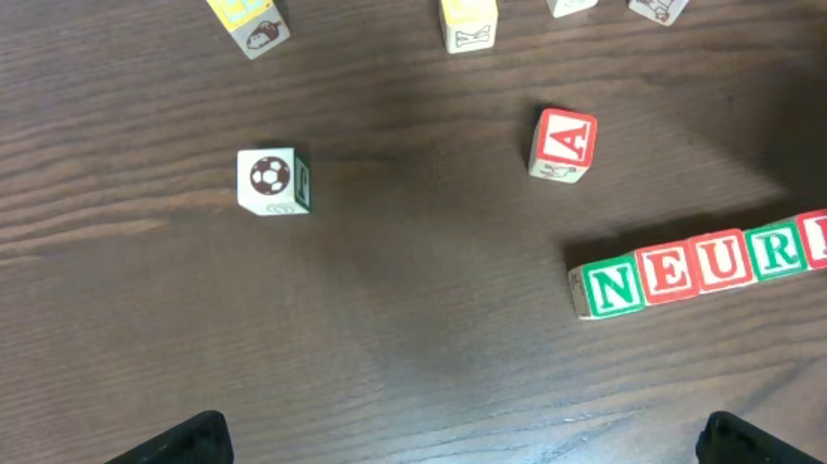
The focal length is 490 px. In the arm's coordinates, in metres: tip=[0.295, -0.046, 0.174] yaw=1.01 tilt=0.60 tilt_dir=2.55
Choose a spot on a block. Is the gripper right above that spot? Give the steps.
Block: at (565, 136)
Where the gripper would land: (450, 375)
Offset right in the picture ~ 0.058 m
Offset up in the picture ~ 0.129 m
Picture right, in the arm's axes = (cos(yaw), sin(yaw)) = (cos(1.01), sin(1.01)) = (0.532, 0.847)
Picture up, in the arm's axes = (-sin(yaw), cos(yaw)) = (-0.847, 0.532)
Move = offset right * picture right + offset up * picture up = 0.058 * (0.532, 0.847) + 0.129 * (-0.847, 0.532) = (-0.078, 0.118) m
Goal = tip + move = (0.295, -0.046) + (-0.078, 0.118) = (0.217, 0.072) m
Length of the move = sqrt((-0.078)**2 + 0.118**2) = 0.141 m
Lined up (within 0.02 m)? 0.141 >= 0.02, so no
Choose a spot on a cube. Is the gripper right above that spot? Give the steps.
Cube: at (462, 39)
Where the gripper would land: (450, 375)
Offset right in the picture ~ 0.004 m
Offset up in the picture ~ 0.194 m
Picture right, in the arm's axes = (cos(yaw), sin(yaw)) = (cos(1.01), sin(1.01)) = (0.532, 0.847)
Picture up, in the arm's axes = (-sin(yaw), cos(yaw)) = (-0.847, 0.532)
Move = offset right * picture right + offset up * picture up = 0.004 * (0.532, 0.847) + 0.194 * (-0.847, 0.532) = (-0.162, 0.107) m
Goal = tip + move = (0.295, -0.046) + (-0.162, 0.107) = (0.133, 0.061) m
Length of the move = sqrt((-0.162)**2 + 0.107**2) = 0.194 m
Lined up (within 0.02 m)? 0.194 >= 0.02, so no
